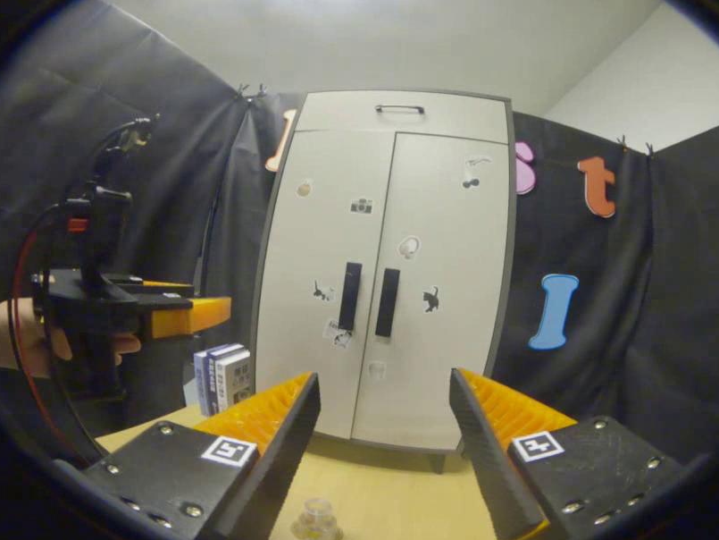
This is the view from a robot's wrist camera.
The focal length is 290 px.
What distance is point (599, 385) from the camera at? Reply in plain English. About 76.2 cm.
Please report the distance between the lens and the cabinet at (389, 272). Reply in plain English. I'd say 51.6 cm.
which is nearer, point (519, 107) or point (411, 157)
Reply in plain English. Point (411, 157) is closest.
